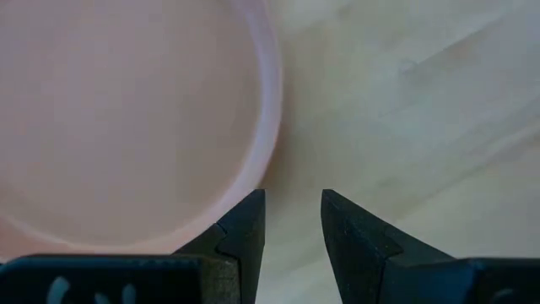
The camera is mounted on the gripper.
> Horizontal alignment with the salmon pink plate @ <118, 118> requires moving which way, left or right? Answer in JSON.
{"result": "left"}
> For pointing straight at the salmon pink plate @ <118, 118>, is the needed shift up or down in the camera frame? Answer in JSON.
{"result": "up"}
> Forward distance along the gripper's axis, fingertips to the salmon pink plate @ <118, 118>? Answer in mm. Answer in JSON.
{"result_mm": 45}
